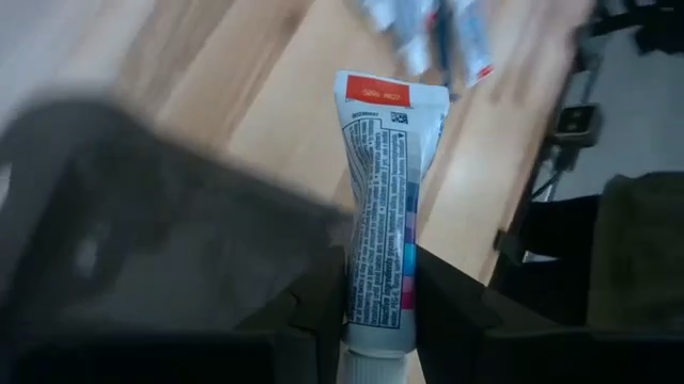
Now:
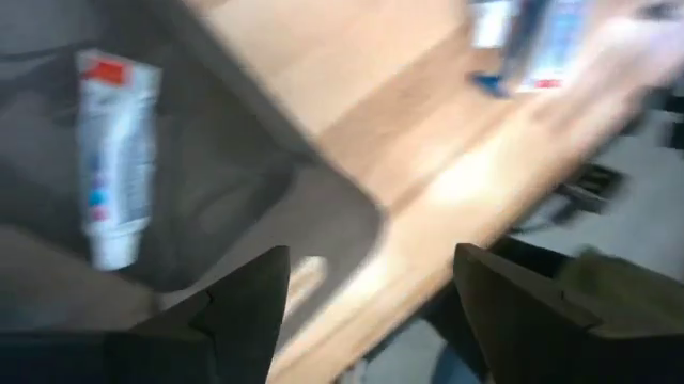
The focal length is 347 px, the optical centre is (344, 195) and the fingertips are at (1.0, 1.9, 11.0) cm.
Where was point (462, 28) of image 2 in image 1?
[397, 70]
